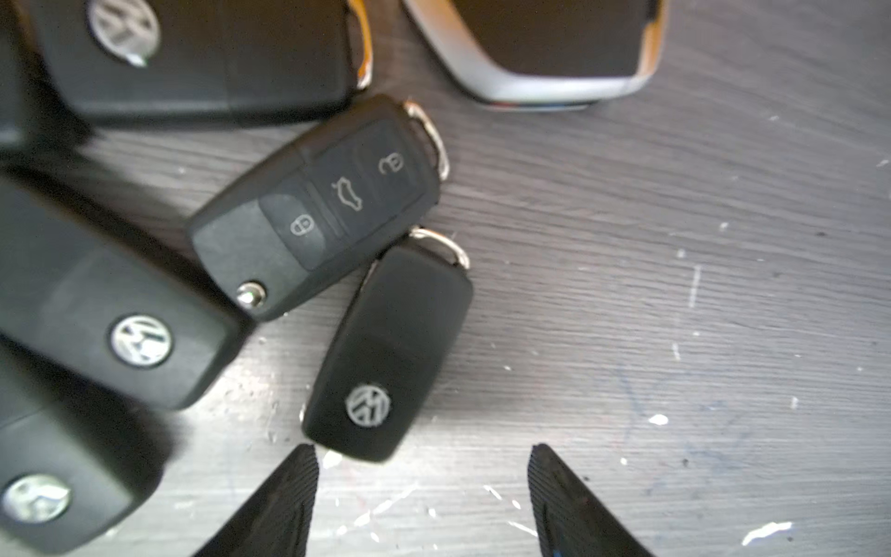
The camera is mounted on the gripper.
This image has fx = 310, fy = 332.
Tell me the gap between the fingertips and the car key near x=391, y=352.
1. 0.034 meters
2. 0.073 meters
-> 1
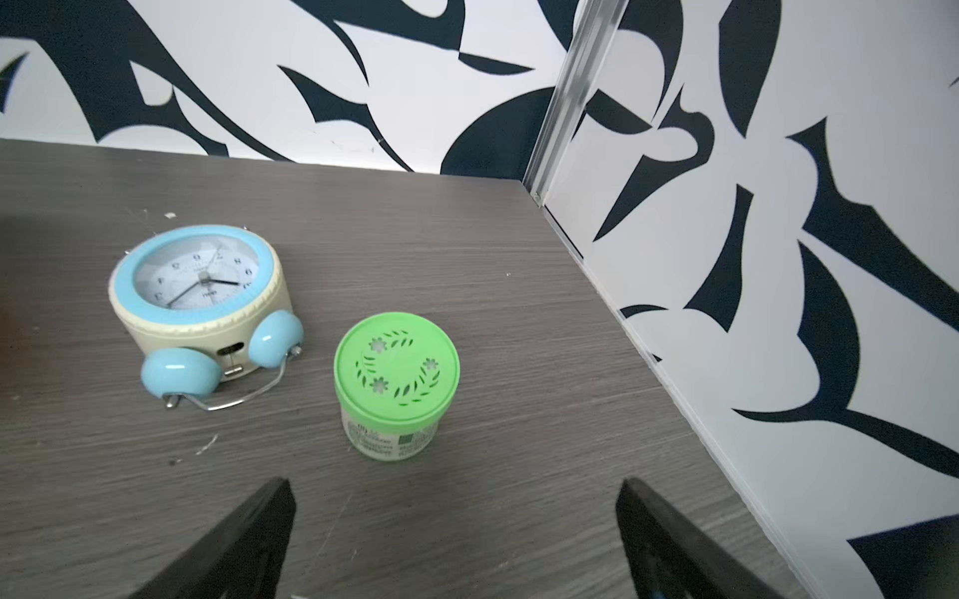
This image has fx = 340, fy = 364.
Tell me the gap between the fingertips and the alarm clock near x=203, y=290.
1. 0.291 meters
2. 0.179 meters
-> 2
